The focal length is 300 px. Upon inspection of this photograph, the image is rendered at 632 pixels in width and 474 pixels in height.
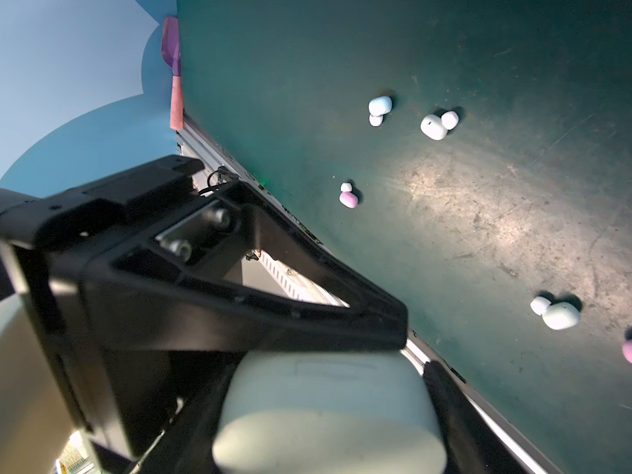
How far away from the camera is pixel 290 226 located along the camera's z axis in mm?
115

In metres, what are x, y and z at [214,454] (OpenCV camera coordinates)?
(-0.024, 0.048, 0.074)

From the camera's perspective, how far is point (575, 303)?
209 mm

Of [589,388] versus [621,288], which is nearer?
[621,288]

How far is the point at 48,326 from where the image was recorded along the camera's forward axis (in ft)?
0.276

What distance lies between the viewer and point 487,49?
19.5 centimetres

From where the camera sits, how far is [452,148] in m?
0.235

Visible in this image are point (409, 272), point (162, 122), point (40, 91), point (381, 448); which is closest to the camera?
point (381, 448)

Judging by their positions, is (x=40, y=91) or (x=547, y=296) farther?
(x=40, y=91)

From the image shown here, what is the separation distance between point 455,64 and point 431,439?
0.752 ft

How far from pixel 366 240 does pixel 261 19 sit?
28.4 centimetres

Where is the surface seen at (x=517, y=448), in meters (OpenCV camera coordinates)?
(0.182, 0.176, 0.280)

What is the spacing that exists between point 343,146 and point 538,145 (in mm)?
176

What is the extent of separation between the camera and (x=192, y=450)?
0.070 metres

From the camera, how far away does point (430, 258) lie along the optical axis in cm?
28.3

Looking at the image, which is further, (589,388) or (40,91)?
(40,91)

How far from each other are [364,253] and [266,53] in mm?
263

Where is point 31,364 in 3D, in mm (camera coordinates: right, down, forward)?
(-78, 32, 84)

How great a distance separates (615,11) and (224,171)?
1.642 ft

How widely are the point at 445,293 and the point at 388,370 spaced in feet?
0.748

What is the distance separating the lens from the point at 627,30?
0.149 meters

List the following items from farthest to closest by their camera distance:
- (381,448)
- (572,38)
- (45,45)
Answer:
(45,45)
(572,38)
(381,448)

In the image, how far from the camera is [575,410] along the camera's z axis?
233mm
